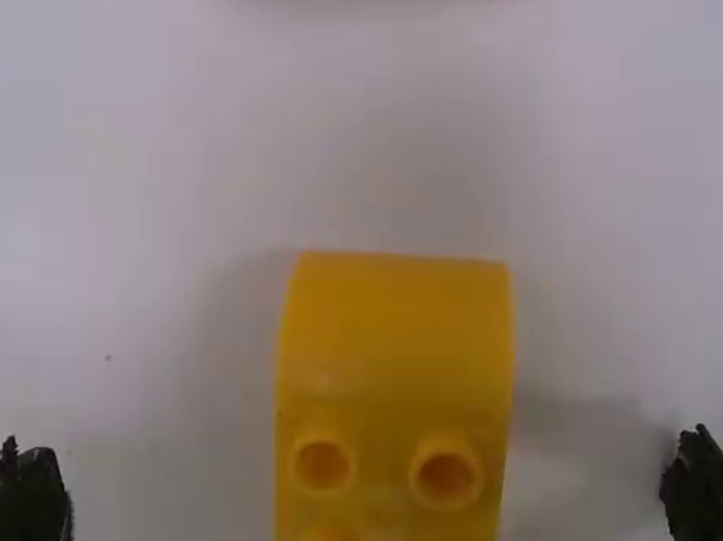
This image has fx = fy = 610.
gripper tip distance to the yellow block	21 mm
